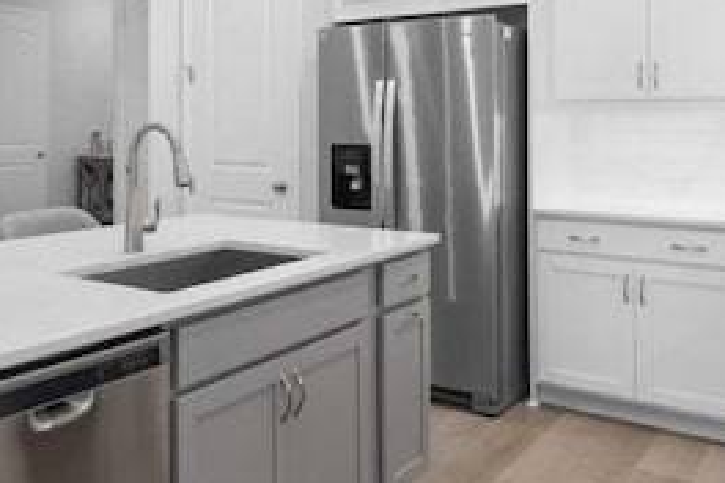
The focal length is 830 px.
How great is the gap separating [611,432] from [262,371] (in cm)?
217

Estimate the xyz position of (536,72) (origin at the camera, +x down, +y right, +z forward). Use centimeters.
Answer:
(-76, 73, 382)

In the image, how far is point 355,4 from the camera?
4152 mm

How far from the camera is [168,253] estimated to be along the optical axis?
234 centimetres

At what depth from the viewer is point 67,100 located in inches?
302

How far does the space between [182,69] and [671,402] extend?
2.82 meters

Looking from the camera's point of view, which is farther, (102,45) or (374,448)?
(102,45)

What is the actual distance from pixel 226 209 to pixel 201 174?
0.27 meters

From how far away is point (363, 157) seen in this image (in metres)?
3.97

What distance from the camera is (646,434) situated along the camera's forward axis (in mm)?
3726

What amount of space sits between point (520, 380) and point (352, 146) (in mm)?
1282

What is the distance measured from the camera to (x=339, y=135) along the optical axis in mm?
4025

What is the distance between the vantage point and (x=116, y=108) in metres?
6.26

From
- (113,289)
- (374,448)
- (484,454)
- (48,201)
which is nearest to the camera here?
(113,289)

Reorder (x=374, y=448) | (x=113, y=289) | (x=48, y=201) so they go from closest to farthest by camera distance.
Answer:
(x=113, y=289) < (x=374, y=448) < (x=48, y=201)

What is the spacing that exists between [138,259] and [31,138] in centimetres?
569

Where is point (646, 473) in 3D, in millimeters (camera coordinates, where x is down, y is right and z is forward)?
(807, 965, 3333)

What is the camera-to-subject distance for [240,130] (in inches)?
173

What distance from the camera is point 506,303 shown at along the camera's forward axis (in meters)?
3.83

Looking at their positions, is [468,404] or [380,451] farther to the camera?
[468,404]

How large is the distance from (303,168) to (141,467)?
109 inches

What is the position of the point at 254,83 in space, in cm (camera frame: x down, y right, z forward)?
(-84, -59, 433)
